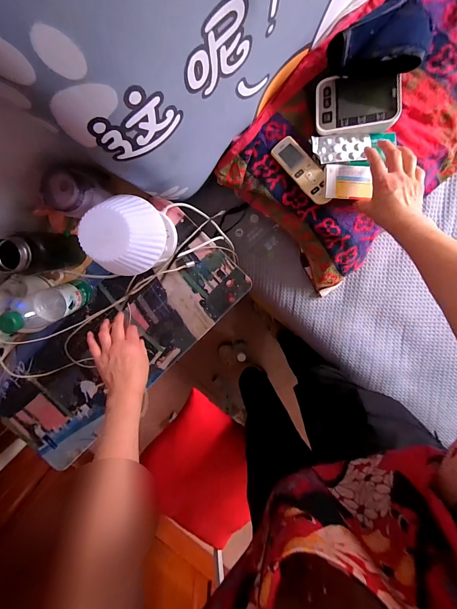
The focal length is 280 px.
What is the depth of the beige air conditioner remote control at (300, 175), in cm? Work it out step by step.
Edges: (278, 142), (329, 201)
True span across the line of sight ≈ 16.0 cm
Apparent span = √((329 − 278)² + (201 − 142)²) = 78 px
Distance from the camera = focal length × true span / apparent span = 280 × 16.0 / 78 = 57.4 cm
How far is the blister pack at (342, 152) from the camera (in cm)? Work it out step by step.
Edges: (311, 146), (372, 146)
True span across the line of sight ≈ 12.0 cm
Apparent span = 372 − 311 = 61 px
Distance from the camera = focal length × true span / apparent span = 280 × 12.0 / 61 = 55.1 cm
